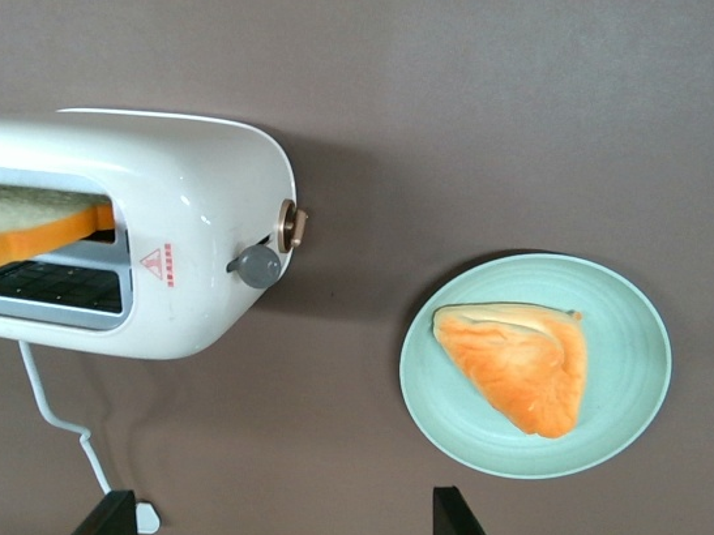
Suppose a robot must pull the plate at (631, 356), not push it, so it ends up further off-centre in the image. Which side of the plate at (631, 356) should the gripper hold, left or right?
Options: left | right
right
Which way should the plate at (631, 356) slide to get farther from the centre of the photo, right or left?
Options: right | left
right
